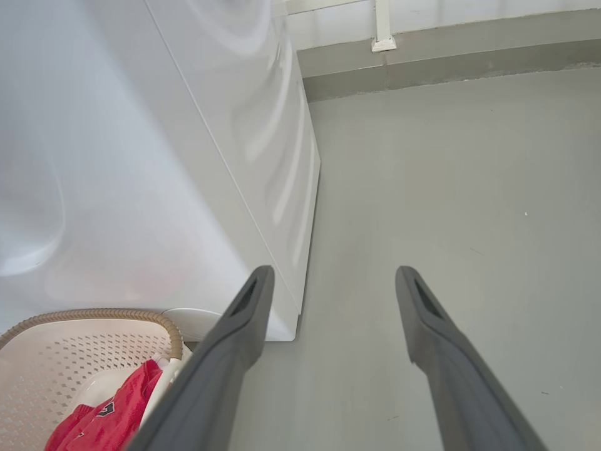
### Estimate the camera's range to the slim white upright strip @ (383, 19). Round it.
About 83 centimeters

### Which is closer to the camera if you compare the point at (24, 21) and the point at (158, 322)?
The point at (24, 21)

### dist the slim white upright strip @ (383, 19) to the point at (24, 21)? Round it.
About 91 centimeters

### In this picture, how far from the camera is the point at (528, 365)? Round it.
About 35 centimeters

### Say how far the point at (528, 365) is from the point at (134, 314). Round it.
About 49 centimeters

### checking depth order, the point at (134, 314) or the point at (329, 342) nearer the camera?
The point at (134, 314)

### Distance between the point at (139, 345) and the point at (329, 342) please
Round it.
About 26 centimeters

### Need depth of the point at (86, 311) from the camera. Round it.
About 40 centimeters

